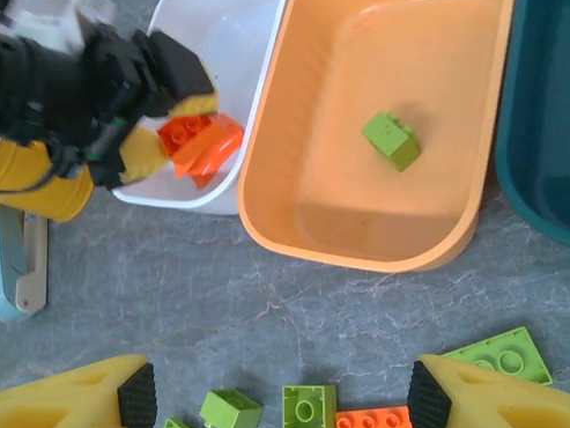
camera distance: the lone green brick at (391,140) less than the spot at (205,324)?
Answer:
yes
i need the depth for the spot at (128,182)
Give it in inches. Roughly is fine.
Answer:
13 in
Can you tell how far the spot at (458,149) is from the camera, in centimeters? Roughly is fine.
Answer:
31 cm
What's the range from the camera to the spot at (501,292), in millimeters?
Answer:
279 mm
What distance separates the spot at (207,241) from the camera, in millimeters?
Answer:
413 mm
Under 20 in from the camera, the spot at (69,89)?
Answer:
yes
